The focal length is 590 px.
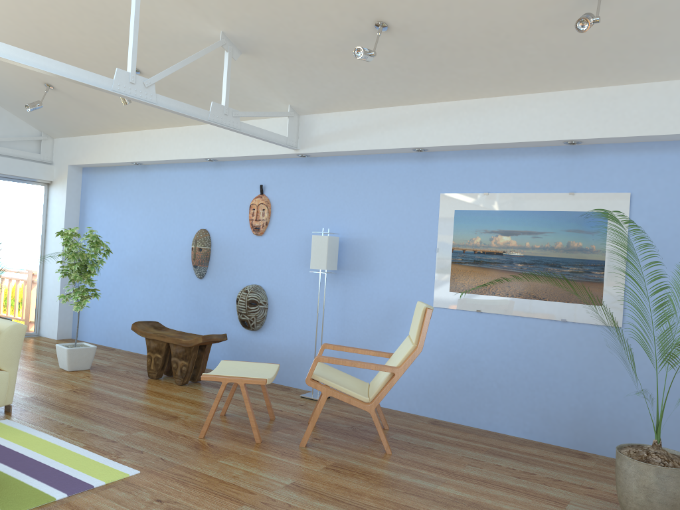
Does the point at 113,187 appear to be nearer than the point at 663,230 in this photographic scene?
No

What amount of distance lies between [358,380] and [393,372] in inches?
23.7

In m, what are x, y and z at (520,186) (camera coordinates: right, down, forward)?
(1.38, -0.53, 4.51)

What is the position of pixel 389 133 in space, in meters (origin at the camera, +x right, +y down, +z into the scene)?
(0.41, -1.01, 4.92)

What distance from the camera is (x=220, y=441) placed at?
3.90 metres

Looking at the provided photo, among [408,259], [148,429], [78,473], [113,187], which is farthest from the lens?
[113,187]

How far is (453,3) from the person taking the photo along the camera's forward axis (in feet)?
12.1

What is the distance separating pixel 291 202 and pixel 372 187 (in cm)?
91

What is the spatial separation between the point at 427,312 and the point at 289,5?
2.31 meters

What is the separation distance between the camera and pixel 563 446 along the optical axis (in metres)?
4.27

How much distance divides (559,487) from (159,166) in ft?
17.3

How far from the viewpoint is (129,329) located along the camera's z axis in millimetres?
6950

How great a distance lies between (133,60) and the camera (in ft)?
12.8

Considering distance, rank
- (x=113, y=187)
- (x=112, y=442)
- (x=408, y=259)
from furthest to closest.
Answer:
1. (x=113, y=187)
2. (x=408, y=259)
3. (x=112, y=442)

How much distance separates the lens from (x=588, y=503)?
327 cm

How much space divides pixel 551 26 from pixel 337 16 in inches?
55.7

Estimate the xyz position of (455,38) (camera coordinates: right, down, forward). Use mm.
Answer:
(780, -1459, 3962)

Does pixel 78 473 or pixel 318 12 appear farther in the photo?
pixel 318 12

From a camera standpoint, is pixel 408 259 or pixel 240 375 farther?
pixel 408 259

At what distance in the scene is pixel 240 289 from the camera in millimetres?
6022

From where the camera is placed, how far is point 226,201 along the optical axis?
6.18 metres

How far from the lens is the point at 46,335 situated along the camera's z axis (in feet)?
24.6

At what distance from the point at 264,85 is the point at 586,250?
9.71ft
